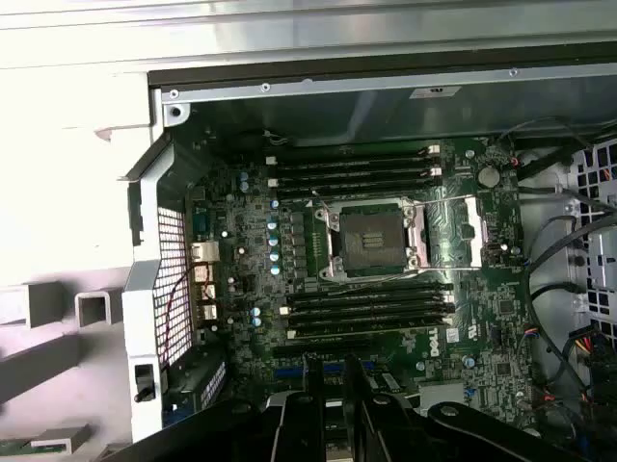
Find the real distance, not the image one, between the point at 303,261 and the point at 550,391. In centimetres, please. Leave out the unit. 26.4
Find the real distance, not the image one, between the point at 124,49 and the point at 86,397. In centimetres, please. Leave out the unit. 32.2
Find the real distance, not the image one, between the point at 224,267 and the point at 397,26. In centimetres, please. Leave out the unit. 23.8
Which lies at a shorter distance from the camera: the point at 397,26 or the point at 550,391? point at 397,26
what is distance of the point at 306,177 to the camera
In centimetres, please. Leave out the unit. 35.4
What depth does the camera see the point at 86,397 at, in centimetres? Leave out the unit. 36.2
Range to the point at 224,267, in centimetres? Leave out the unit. 35.1
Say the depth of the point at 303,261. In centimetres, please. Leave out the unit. 34.9
